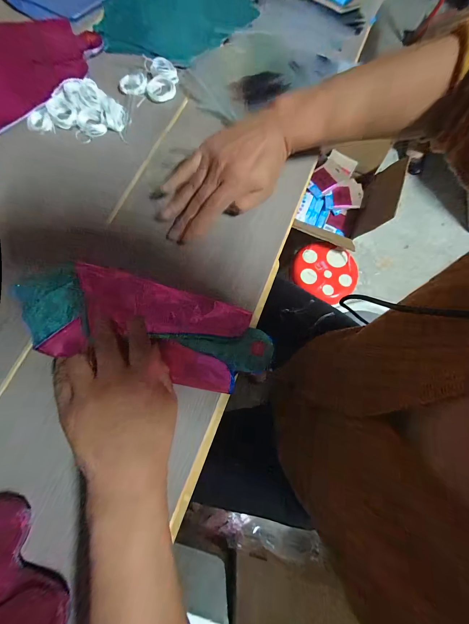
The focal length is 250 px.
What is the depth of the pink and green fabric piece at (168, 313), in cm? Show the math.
Opposite edges: (14, 295), (272, 352)
True size ≈ 27.6 cm
Size in the image = √((272 - 14)² + (352 - 295)²) = 264 px
Depth = focal length · true size / size in the image = 250 · 27.6 / 264 = 26.1 cm
